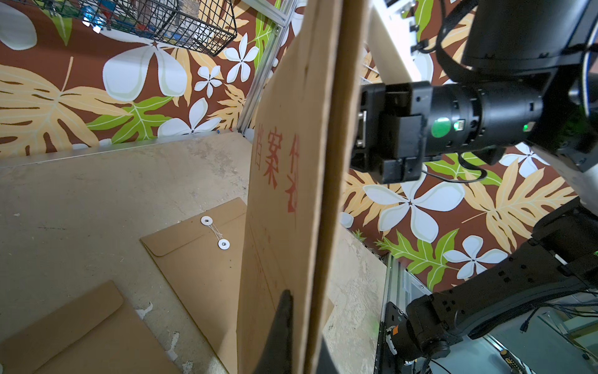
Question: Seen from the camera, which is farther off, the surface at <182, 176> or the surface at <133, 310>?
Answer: the surface at <182, 176>

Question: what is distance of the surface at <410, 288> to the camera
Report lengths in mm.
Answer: 669 millimetres

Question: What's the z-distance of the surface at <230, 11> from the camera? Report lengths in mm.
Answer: 530 millimetres

